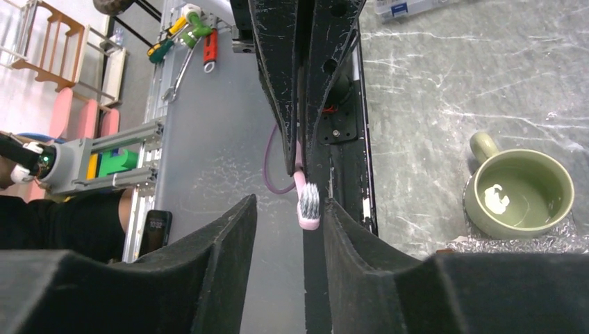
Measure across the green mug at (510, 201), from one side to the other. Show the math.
True size: about 10.6 cm
Edge pixels: (498, 238), (529, 150)
Size in pixels = sqrt((529 - 498)^2 + (238 - 150)^2) = 93 px
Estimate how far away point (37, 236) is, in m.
0.84
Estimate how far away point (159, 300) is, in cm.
5.0
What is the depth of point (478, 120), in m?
0.45
